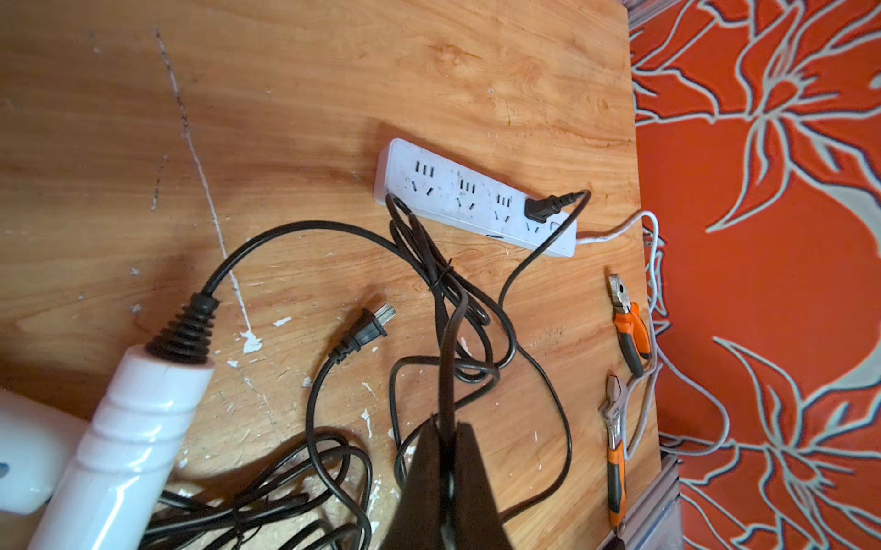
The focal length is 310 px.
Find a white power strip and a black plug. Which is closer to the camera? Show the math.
White power strip: pixel (451, 195), depth: about 25.2 cm
Black plug: pixel (539, 209), depth: about 29.1 cm
Depths: 25.2 < 29.1
Answer: white power strip
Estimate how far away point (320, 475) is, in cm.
19.6
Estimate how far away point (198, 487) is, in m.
0.178
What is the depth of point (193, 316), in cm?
14.3
